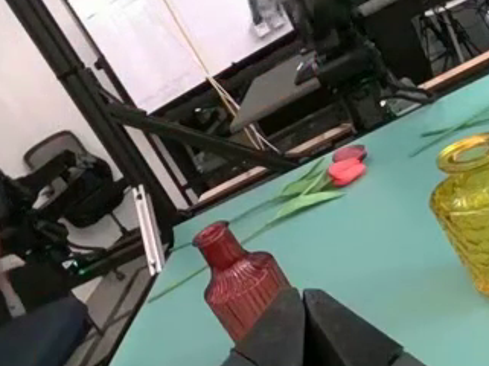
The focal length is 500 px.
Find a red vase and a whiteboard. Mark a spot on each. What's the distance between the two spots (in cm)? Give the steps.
Red vase: at (247, 282), depth ≈ 33.8 cm
Whiteboard: at (119, 8), depth ≈ 314.6 cm
Difference across the image ≈ 167.8 cm
Depth difference = 314.6 − 33.8 = 280.8 cm
Distance = √(difference across the image² + depth difference²) = √(167.8² + 280.8²) = 327.1 cm
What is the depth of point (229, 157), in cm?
76.7
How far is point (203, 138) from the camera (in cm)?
76.1
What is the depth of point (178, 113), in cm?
347.0
